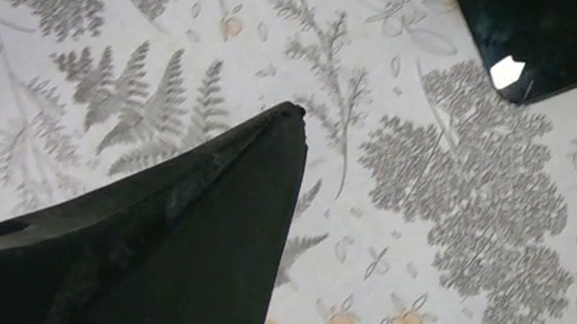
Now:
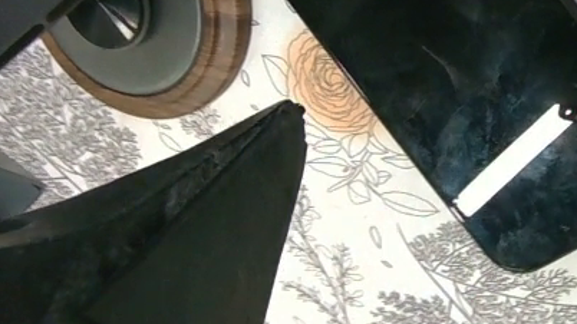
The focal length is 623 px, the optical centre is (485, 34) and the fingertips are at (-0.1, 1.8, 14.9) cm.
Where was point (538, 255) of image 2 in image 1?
[537, 92]
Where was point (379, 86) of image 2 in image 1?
out of view
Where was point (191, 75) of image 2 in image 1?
out of view
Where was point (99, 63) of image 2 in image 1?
out of view
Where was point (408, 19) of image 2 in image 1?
out of view
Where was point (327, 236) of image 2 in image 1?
[351, 60]
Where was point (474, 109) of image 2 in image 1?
out of view
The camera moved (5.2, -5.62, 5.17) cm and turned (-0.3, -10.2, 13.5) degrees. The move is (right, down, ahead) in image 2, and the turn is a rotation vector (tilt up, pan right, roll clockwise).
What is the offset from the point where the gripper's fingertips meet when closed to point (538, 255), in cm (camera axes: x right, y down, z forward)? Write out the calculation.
Same point in image 1: (537, 92)
Lens distortion: small
Without the rotation = (537, 92) rotated by (0.3, 10.2, -13.5) degrees = (663, 63)
Disparity in y = 63 - 255 = -192 px
Pixels from centre = 63 - 34 = 29 px
Depth = (focal length * move down - pixels from centre * move ahead) / disparity = (623 * (-5.62) - 29 * 5.17) / (-192) = (-3501.26 - 149.93) / (-192) = -3651.19 / (-192) = 19.0 cm
Right of the camera = (x - centre x) * depth / focal length = (538 - 485) * 19.0 / 623 = 1.6 cm
Down from the camera = (y - centre y) * depth / focal length = (255 - 34) * 19.0 / 623 = 6.7 cm
Offset = (right, down, depth) - fingertips = (1.6, 6.7, 19.0) - (-0.1, 1.8, 14.9) = (1.7, 4.9, 4.1) cm
Between the fingers? no
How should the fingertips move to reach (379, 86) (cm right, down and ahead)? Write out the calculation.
Same point in image 1: out of view, so can't triangulate
Estimated depth ≈ 19.2 cm
Right of the camera = (x - centre x) * depth / focal length = (379 - 485) * 19.2 / 623 = -3.3 cm
Down from the camera = (y - centre y) * depth / focal length = (86 - 34) * 19.2 / 623 = 1.6 cm
Offset = (right, down, depth) - fingertips = (-3.3, 1.6, 19.2) - (-0.1, 1.8, 14.9) = (-3.2, -0.2, 4.3) cm
Between the fingers? no
